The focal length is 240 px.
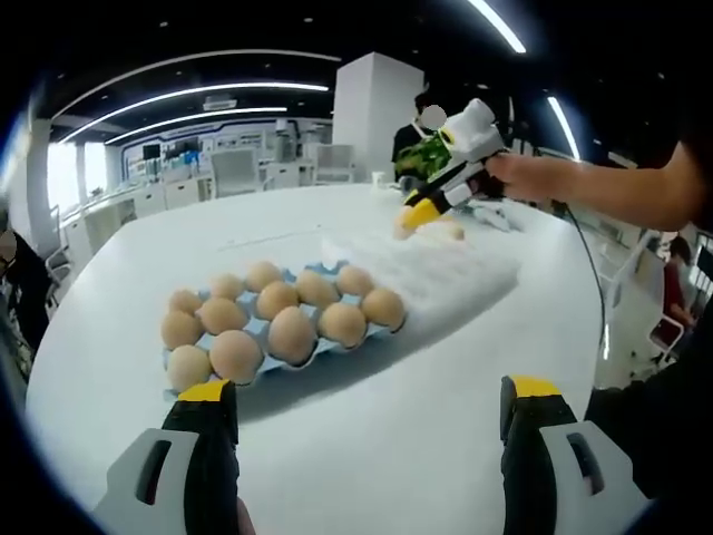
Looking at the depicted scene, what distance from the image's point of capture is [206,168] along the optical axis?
1.933m

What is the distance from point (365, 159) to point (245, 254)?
2984 mm

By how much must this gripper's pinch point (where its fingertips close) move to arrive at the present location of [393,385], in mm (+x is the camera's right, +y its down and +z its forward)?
(29, 49, 65)

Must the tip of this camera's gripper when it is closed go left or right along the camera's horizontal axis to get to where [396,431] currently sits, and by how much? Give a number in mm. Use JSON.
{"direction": "right", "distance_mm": 27}

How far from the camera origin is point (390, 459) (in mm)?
128

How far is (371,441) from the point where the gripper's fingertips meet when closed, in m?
0.076

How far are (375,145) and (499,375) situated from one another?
327.7 cm

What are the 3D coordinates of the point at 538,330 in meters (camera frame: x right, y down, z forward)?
(0.240, 0.080, 0.252)

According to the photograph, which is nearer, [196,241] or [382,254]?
[382,254]

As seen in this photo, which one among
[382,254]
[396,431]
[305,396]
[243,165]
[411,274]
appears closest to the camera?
[396,431]

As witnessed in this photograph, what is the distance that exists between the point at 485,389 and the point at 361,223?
1.555 ft

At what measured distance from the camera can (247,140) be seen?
4364 millimetres

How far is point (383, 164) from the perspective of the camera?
120.01 inches

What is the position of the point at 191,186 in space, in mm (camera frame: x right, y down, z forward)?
(-1791, -884, 1848)

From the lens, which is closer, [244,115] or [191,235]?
[191,235]

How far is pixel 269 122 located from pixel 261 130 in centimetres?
27.8

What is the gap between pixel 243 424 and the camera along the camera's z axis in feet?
0.454

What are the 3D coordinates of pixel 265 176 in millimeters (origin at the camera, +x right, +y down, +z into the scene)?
(-1037, -1007, 2202)

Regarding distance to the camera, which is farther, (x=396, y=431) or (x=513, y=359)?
(x=513, y=359)

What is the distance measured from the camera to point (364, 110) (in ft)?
8.870

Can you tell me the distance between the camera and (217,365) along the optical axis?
0.448ft

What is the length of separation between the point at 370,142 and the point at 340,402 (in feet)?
10.769

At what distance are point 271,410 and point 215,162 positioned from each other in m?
2.053

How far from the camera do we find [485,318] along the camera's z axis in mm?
276

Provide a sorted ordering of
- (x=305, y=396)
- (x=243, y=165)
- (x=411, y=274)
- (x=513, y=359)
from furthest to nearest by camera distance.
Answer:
(x=243, y=165) > (x=411, y=274) > (x=513, y=359) > (x=305, y=396)

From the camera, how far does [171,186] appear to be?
1.713m

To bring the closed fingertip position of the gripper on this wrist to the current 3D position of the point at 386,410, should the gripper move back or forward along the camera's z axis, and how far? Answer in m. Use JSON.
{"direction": "forward", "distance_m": 0.042}
